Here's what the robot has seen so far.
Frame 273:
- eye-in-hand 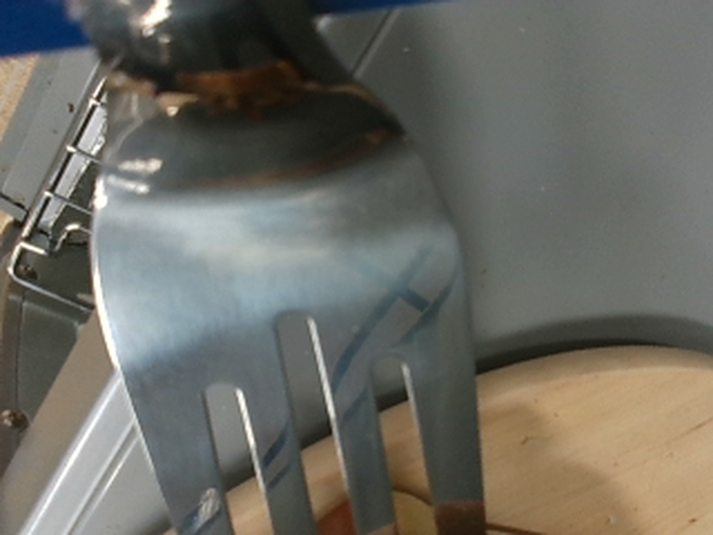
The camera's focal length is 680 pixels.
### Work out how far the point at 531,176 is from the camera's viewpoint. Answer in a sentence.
The point at 531,176 sits about 13.6cm away.

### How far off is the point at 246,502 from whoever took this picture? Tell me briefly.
Approximately 13.9cm.

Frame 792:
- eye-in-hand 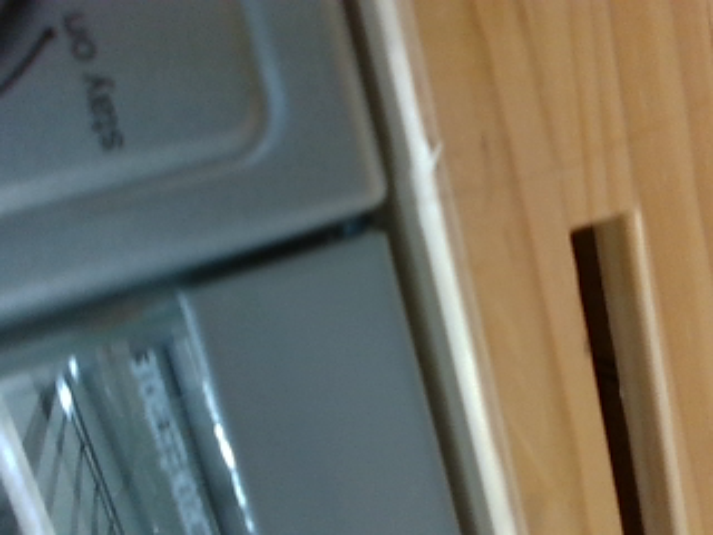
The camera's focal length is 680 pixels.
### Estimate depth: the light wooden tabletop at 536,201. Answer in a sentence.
The depth is 7.9cm.

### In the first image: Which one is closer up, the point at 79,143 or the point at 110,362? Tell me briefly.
The point at 110,362, it seems.

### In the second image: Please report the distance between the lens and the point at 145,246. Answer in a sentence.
The point at 145,246 sits about 6.7cm away.

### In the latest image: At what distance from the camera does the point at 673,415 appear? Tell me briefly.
Looks like 9.1cm.

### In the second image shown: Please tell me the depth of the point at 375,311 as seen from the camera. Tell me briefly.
Estimated at 7.6cm.

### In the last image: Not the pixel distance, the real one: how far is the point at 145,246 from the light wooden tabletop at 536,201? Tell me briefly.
Straight line: 4.3cm.

